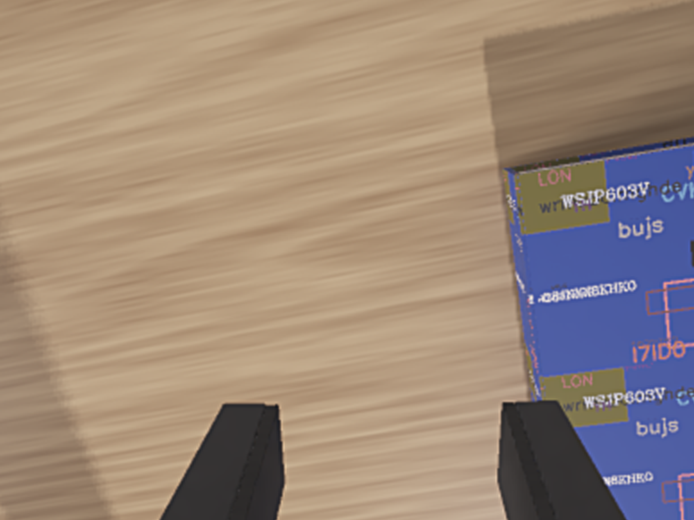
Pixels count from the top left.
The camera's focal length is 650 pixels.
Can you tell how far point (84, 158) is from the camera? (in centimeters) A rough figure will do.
23 cm
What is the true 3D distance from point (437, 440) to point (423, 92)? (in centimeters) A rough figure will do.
12 cm
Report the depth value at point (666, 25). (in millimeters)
199 mm
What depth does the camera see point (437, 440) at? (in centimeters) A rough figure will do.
23 cm
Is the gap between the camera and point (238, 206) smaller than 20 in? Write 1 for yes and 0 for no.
1
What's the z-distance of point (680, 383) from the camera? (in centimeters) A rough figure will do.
18 cm
